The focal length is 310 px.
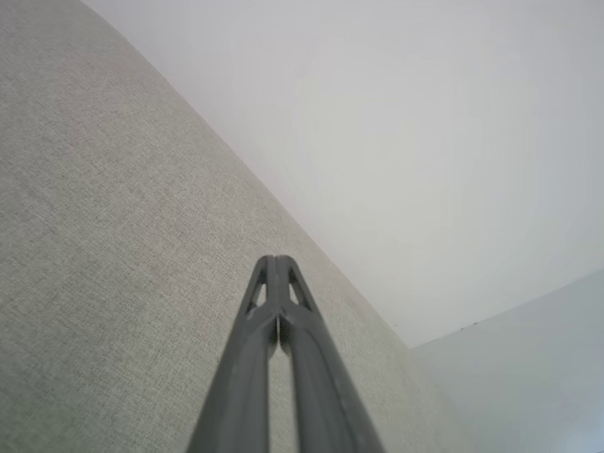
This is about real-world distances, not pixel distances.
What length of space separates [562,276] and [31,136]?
97.2 centimetres

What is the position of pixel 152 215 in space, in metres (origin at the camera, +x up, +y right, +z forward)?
(0.009, -0.115, 0.233)

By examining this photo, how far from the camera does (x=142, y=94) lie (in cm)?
32.3

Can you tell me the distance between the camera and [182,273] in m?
0.226

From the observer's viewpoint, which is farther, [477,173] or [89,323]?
[477,173]

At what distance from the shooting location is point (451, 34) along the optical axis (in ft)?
1.600

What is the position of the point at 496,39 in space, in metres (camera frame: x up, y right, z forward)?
(0.289, 0.301, 0.487)

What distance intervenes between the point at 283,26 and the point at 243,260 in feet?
1.343

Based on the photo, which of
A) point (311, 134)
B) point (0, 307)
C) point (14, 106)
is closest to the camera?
point (0, 307)

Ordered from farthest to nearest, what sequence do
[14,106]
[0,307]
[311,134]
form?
[311,134]
[14,106]
[0,307]

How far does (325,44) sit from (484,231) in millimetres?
499

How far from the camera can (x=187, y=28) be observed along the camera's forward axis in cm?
49.2

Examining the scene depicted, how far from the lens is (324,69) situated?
0.525m

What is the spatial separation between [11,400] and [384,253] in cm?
68.1

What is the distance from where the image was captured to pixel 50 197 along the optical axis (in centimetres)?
17.7

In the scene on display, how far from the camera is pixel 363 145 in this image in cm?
59.4

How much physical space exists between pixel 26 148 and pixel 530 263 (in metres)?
0.886

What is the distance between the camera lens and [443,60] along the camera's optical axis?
0.512 meters

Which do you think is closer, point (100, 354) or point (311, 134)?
point (100, 354)

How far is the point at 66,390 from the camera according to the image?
0.141 meters

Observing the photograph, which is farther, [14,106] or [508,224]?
[508,224]

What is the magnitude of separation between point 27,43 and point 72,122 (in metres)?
0.095

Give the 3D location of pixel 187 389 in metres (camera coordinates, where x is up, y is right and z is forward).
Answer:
(-0.099, -0.069, 0.187)
